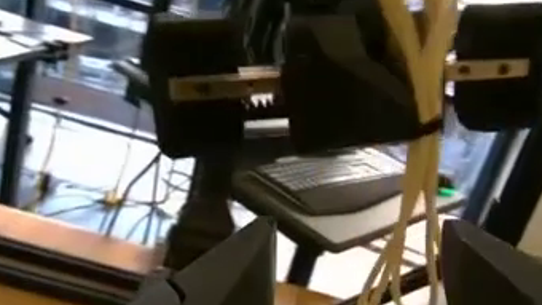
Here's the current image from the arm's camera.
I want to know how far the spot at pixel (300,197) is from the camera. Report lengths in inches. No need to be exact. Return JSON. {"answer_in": 39}
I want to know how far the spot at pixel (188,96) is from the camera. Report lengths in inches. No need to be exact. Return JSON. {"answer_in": 9}
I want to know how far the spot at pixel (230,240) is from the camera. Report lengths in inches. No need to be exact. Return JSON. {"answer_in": 4}
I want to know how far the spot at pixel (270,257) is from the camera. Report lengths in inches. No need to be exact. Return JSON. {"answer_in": 4}
